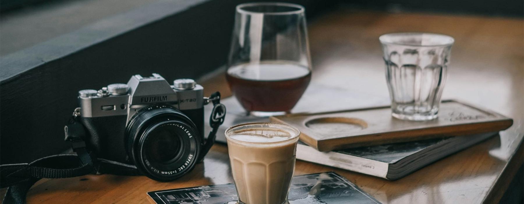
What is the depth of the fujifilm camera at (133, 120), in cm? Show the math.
Edge pixels: (80, 120), (203, 120)
Actual size ≈ 16.6 cm
Apparent size = 203 − 80 = 123 px
Focal length ≈ 570 px
Depth = focal length × actual size / apparent size = 570 × 16.6 / 123 = 76.9 cm
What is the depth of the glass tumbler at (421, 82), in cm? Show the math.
Edge pixels: (416, 33), (416, 121)
Actual size ≈ 14.0 cm
Apparent size = 121 − 33 = 88 px
Depth = focal length × actual size / apparent size = 570 × 14.0 / 88 = 90.7 cm
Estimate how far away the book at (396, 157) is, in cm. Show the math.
Edge pixels: (297, 147), (495, 135)
Actual size ≈ 27.7 cm
Apparent size = √((495 − 297)² + (147 − 135)²) = 198 px
Depth = focal length × actual size / apparent size = 570 × 27.7 / 198 = 79.7 cm
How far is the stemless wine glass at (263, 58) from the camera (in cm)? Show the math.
Edge pixels: (268, 2), (268, 112)
Actual size ≈ 18.6 cm
Apparent size = 112 − 2 = 110 px
Depth = focal length × actual size / apparent size = 570 × 18.6 / 110 = 96.4 cm
